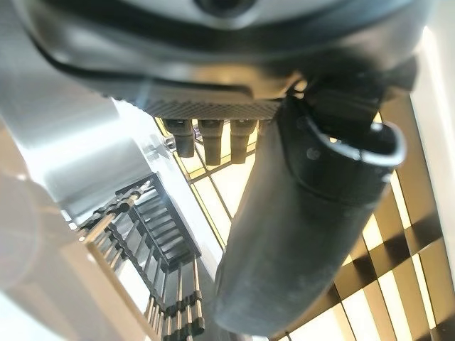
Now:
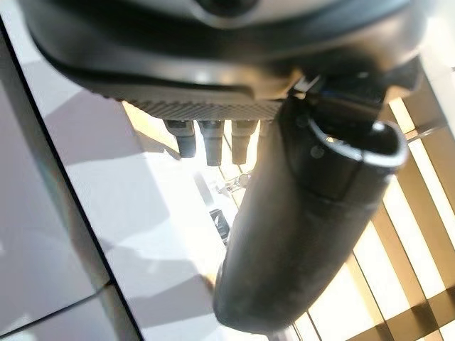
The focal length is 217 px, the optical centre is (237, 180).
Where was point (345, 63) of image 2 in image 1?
on the gripper
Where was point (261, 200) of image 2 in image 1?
on the gripper
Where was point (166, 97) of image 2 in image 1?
on the gripper
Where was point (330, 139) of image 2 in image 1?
on the gripper
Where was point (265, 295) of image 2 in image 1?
on the gripper
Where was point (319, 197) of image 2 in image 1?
on the gripper
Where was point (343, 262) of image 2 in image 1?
on the gripper
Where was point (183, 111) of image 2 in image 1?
on the gripper
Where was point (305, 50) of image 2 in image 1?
on the gripper
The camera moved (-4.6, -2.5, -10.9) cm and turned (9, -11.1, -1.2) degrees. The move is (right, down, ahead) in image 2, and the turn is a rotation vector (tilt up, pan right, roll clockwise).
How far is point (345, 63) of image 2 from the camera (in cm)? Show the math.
Same point in image 1: it moves with the camera, so can't triangulate
Estimated depth ≈ 4.8 cm
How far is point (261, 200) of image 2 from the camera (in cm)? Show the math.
Same point in image 1: it moves with the camera, so can't triangulate
Estimated depth ≈ 6.4 cm
